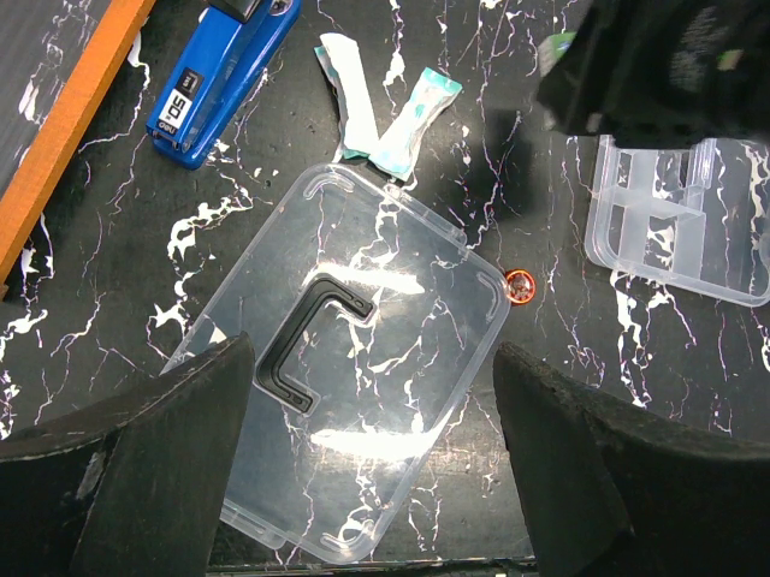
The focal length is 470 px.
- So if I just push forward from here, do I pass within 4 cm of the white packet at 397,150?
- No.
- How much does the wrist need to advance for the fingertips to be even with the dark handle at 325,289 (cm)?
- 11.0 cm along the approach axis.
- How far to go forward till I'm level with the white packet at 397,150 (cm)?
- That'd be 20.5 cm.
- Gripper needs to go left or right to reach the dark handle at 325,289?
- Left, I think.
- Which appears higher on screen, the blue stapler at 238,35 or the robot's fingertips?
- In the photo, the blue stapler at 238,35 appears higher than the robot's fingertips.
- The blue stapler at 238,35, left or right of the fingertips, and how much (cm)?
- I'd say 8.2 cm to the left.
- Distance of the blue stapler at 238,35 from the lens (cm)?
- Roughly 27.8 cm.
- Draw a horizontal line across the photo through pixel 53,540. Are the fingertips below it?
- No.
